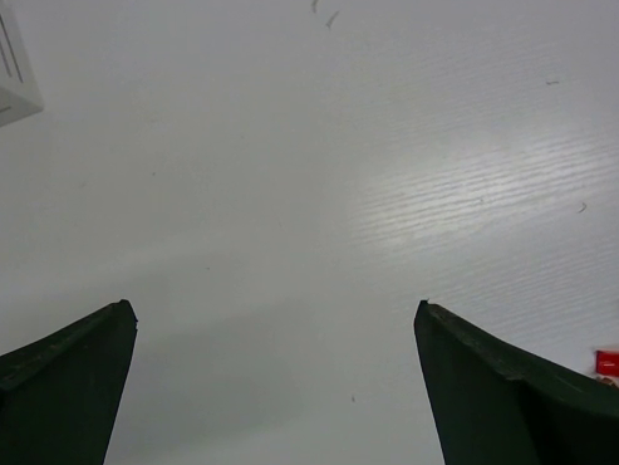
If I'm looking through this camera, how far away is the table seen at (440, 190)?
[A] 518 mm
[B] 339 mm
B
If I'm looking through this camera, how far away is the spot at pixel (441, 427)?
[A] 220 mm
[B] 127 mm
B
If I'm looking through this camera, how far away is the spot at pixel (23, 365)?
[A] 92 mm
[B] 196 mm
A
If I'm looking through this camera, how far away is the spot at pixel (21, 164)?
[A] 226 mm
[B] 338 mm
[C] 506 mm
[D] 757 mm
B
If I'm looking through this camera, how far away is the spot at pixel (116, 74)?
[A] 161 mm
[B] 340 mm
B
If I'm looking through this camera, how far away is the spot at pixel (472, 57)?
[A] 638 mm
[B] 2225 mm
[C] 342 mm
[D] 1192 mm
C
